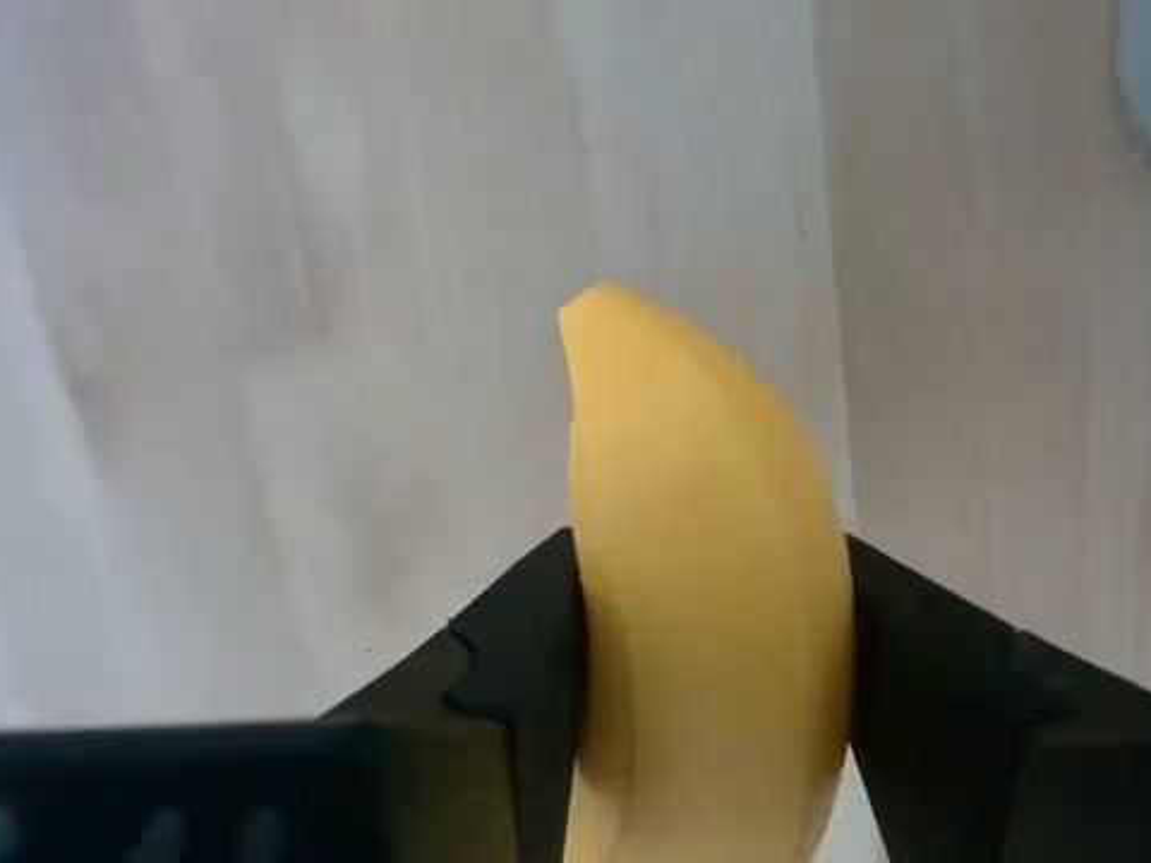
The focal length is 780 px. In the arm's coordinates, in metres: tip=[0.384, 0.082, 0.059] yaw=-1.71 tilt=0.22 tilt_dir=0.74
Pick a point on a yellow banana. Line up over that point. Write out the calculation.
Yellow banana: pixel (701, 552)
Spot straight below the gripper: (718, 575)
Error right in the picture ≈ -0.001 m
Error up in the picture ≈ 0.012 m
Picture right, in the arm's axes = (cos(yaw), sin(yaw)) = (cos(-1.71), sin(-1.71)) = (-0.139, -0.990)
Picture up, in the arm's axes = (-sin(yaw), cos(yaw)) = (0.990, -0.139)
Move = error right × picture right + error up × picture up = -0.001 × (-0.139, -0.990) + 0.012 × (0.990, -0.139) = (0.012, -0.001) m
Target = tip + move = (0.384, 0.082) + (0.012, -0.001) = (0.396, 0.081) m
Length of the move = √(0.012² + (-0.001)²) = 0.012 m
Lined up to begin with (within 0.02 m)? 0.012 < 0.02, so yes
